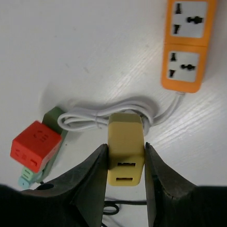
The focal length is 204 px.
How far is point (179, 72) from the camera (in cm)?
24.0
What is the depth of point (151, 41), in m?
0.266
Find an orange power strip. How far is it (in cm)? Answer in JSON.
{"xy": [184, 43], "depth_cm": 22.3}
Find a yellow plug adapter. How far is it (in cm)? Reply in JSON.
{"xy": [125, 130], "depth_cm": 15.5}
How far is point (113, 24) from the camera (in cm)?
27.3
